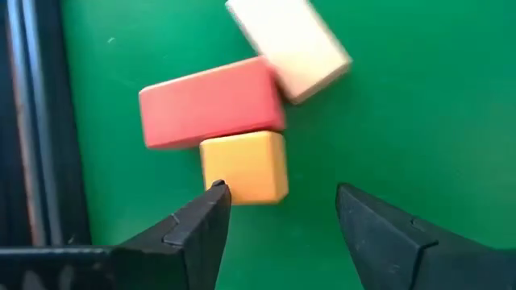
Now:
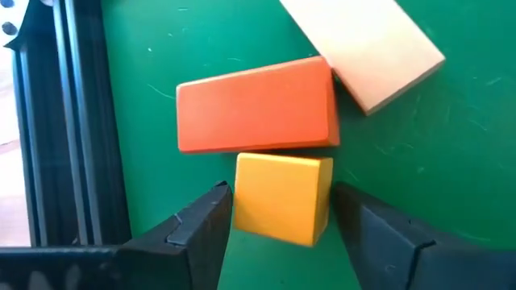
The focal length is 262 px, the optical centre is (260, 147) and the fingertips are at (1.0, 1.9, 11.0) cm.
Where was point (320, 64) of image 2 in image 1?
[261, 61]
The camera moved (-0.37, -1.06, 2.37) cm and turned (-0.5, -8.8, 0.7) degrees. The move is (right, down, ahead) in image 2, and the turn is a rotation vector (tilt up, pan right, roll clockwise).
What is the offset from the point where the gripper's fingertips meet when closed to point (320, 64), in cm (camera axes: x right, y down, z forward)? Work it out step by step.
In image 1: (261, 61)
Lens distortion: small
Without the rotation = (261, 61) rotated by (0.5, 8.8, -0.7) degrees = (301, 57)
Disparity in x = 301 − 320 = -19 px
Pixels from centre = 301 − 260 = 41 px
Depth = (focal length × move right − pixels from centre × move ahead) / disparity = (262 × (-0.37) − 41 × 2.37) / (-19) = (-96.94 − 97.17) / (-19) = -194.11 / (-19) = 10.2 cm
Right of the camera = (x − centre x) × depth / focal length = (320 − 260) × 10.2 / 262 = 2.3 cm
Down from the camera = (y − centre y) × depth / focal length = (64 − 147) × 10.2 / 262 = -3.2 cm
From the fingertips = (right, down, depth) − fingertips = (2.3, -3.2, 10.2) − (1.0, 1.9, 11.0) = (1.3, -5.1, -0.8) cm
Between the fingers? no
